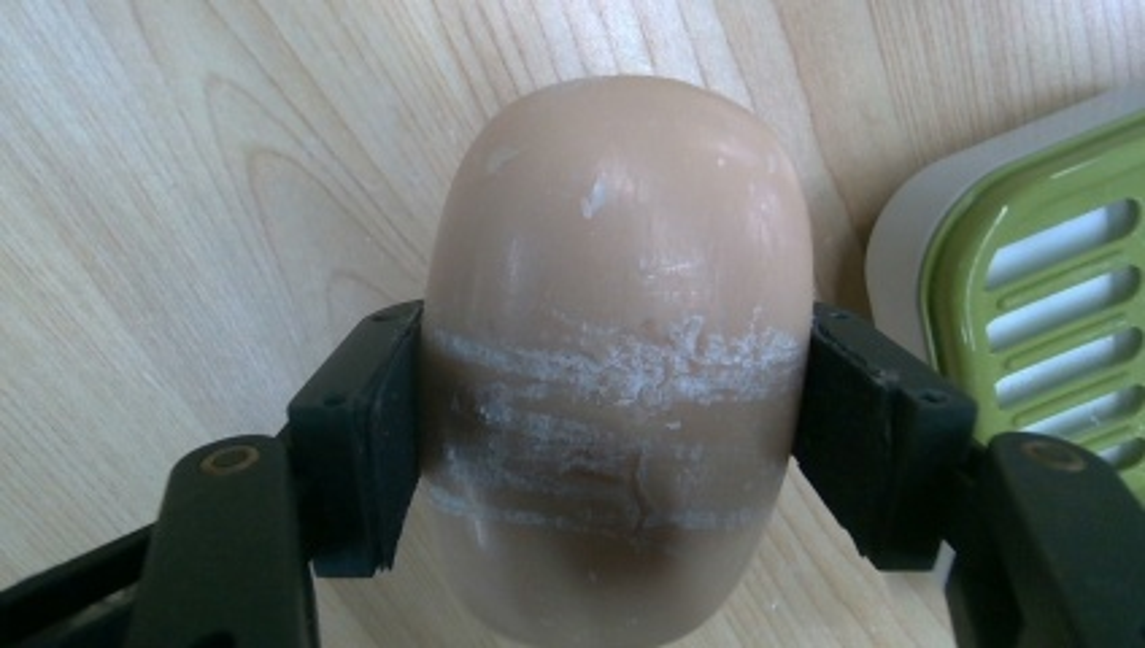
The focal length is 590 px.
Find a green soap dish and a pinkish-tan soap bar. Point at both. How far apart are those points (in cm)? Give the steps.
Green soap dish: pixel (968, 249), depth ~ 10.6 cm
Pinkish-tan soap bar: pixel (617, 322), depth ~ 6.6 cm
Difference across the image ~ 6.8 cm
Depth difference = 10.6 - 6.6 = 4.0 cm
Distance = sqrt(difference across the image**2 + depth difference**2) = sqrt(6.8**2 + 4.0**2) = 7.9 cm
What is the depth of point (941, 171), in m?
0.120
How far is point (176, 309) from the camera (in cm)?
12.9
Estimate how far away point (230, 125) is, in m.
0.119
